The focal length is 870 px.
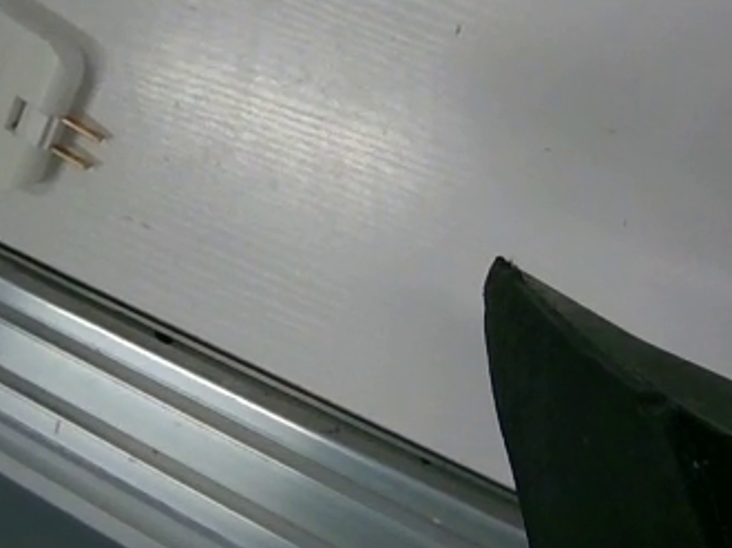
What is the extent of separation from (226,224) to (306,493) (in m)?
0.104

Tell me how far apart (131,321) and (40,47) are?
0.112 metres

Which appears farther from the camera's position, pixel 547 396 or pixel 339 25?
pixel 339 25

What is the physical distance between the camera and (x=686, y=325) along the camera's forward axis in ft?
0.893

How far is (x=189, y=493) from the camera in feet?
1.139

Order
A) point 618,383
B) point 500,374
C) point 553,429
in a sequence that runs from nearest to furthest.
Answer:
point 618,383
point 553,429
point 500,374

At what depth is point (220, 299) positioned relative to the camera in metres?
0.320

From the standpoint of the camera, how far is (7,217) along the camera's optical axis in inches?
13.48

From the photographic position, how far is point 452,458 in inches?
12.11

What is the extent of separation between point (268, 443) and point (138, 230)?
0.093m

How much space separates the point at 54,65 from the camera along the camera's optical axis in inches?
11.80

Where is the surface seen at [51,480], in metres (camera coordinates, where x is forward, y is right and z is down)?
(0.368, -0.134, 0.088)

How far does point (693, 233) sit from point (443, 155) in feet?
0.249

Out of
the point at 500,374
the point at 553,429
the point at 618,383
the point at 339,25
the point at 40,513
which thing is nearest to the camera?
the point at 618,383

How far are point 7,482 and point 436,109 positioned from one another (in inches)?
9.91

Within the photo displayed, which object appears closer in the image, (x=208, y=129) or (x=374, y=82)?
(x=374, y=82)

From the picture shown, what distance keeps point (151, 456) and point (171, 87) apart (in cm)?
14.8

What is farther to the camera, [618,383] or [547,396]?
[547,396]

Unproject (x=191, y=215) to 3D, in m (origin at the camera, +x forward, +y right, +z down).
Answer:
(0.315, -0.064, -0.021)

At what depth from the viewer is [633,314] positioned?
27.6 centimetres

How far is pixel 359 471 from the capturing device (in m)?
0.321

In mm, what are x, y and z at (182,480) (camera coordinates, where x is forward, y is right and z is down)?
(346, -73, 81)

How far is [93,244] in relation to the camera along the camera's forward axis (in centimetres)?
33.2
